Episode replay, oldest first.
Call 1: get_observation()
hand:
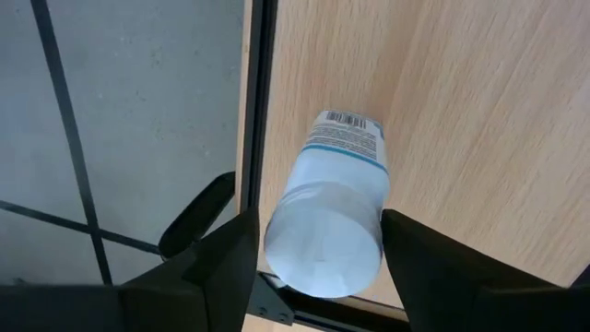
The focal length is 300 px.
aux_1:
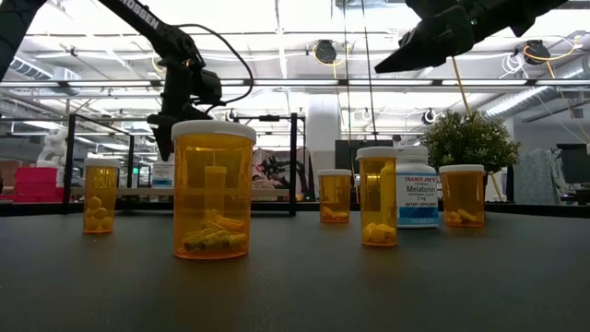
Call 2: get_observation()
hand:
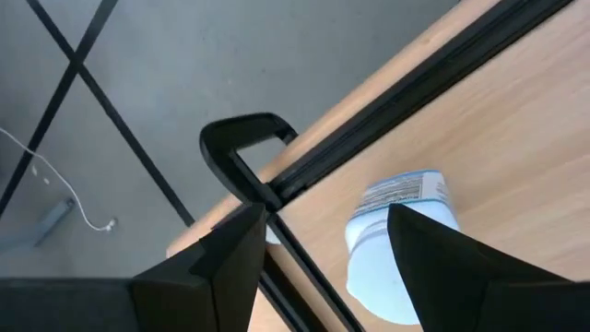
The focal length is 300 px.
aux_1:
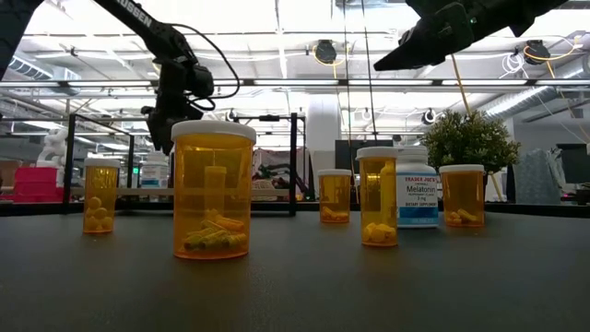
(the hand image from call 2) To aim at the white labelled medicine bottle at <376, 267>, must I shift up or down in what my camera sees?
down
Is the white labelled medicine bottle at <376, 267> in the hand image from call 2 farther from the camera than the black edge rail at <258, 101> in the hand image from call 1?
no
